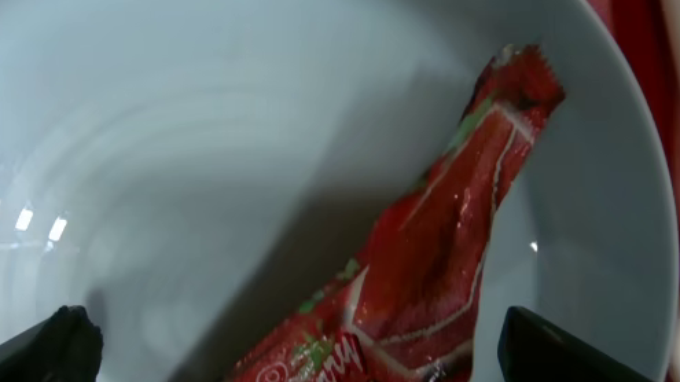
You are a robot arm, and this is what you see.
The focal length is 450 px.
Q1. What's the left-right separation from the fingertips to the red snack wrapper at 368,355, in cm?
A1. 1.4 cm to the right or so.

